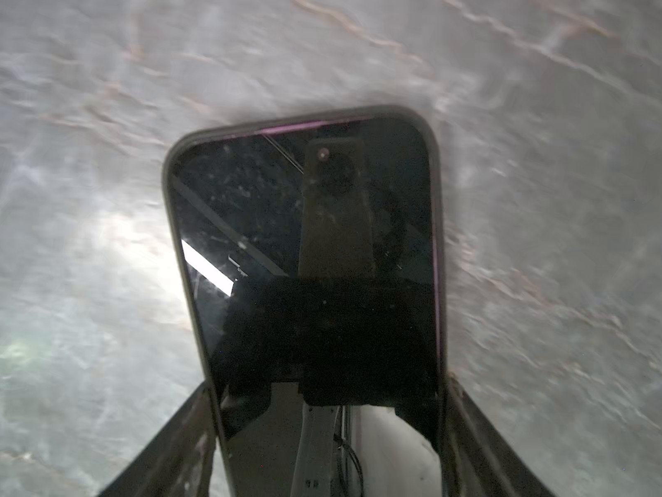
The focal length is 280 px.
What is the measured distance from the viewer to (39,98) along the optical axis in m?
0.078

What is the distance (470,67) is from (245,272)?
84mm

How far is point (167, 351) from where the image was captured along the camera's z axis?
0.095 m

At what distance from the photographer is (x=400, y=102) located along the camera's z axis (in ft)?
0.264

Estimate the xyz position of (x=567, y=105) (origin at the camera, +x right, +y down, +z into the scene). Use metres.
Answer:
(0.069, -0.039, 0.082)

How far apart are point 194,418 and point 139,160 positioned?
7.1 centimetres

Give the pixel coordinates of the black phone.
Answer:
(306,215)

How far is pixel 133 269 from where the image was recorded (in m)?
0.089

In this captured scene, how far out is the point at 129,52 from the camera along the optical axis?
0.249 ft

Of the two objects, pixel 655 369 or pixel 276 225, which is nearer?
pixel 276 225

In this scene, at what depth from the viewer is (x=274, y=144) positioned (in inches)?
2.88

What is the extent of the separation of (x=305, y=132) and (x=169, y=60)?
0.044 meters

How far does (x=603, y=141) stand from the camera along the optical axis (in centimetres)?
8.4

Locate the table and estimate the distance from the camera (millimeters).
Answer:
(47,172), 82 millimeters

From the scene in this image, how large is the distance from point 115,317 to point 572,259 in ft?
0.494

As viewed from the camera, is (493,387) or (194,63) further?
(493,387)

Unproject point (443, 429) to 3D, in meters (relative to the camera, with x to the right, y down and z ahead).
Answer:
(0.035, 0.053, 0.090)

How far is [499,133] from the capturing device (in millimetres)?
83
